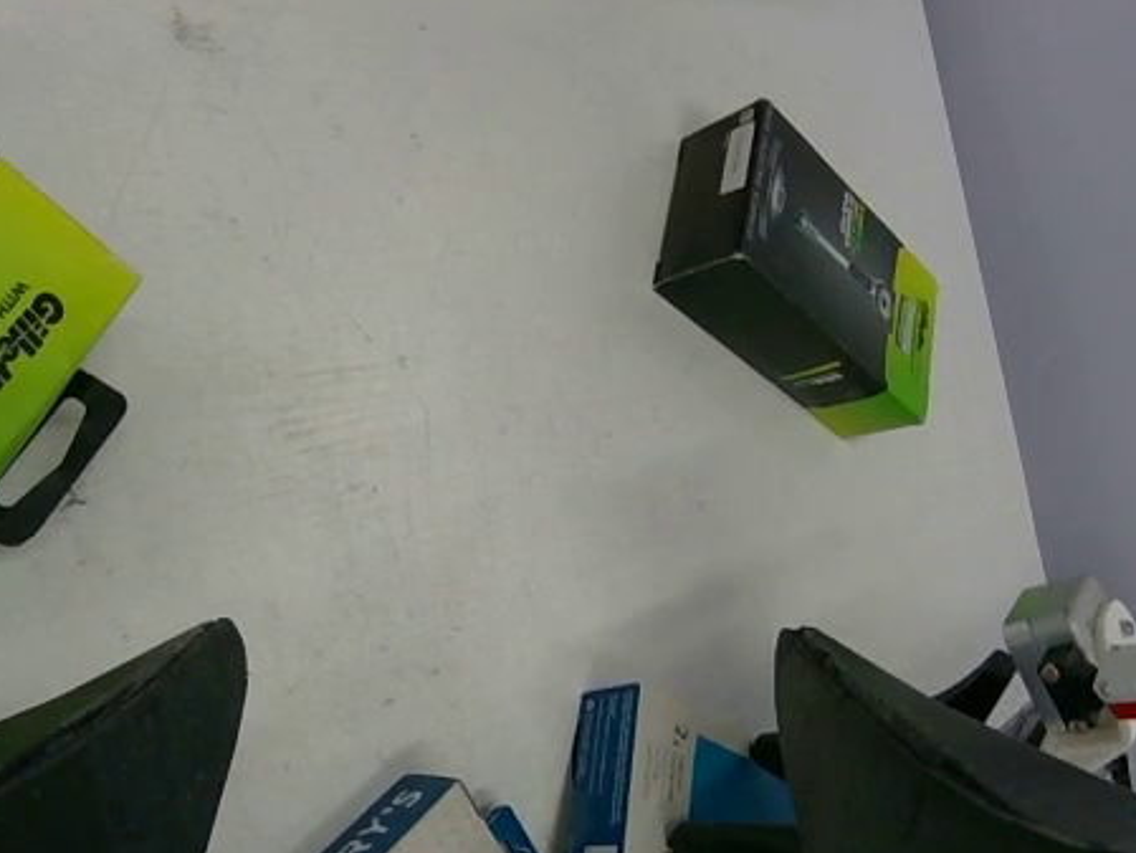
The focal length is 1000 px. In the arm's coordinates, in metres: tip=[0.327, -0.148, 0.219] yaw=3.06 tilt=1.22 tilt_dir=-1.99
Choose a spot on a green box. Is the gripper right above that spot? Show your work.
Green box: at (780, 261)
Going straight down, the gripper lands at: (80, 682)
Offset right in the image ≈ 0.282 m
Offset up in the image ≈ 0.211 m
Image right, in the arm's axes = (cos(yaw), sin(yaw)) = (cos(3.06), sin(3.06)) = (-0.997, 0.082)
Image up, in the arm's axes = (-sin(yaw), cos(yaw)) = (-0.082, -0.997)
Move = offset right × image right + offset up × image up = 0.282 × (-0.997, 0.082) + 0.211 × (-0.082, -0.997) = (-0.298, -0.187) m
New position = tip + move = (0.327, -0.148) + (-0.298, -0.187) = (0.029, -0.335) m
Length of the move = √((-0.298)² + (-0.187)²) = 0.352 m
Lined up (within 0.02 m)? 0.352 ≥ 0.02, so no
